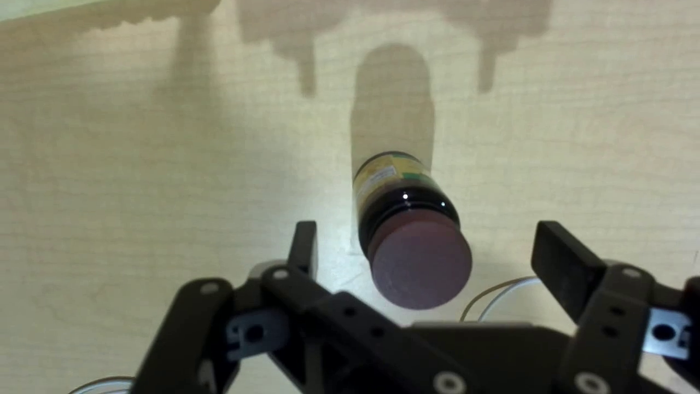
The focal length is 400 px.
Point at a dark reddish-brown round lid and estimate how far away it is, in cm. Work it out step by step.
Pixel: (419, 252)
Edges: (371, 269), (469, 248)
Size in pixels = sqrt((469 - 371)^2 + (269 - 248)^2) = 100 px
Real size ≈ 3.9 cm
Depth = focal length * real size / size in pixels = 400 * 3.9 / 100 = 15.6 cm
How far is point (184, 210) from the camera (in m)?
0.245
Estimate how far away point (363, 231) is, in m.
0.177
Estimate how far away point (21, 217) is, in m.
0.241
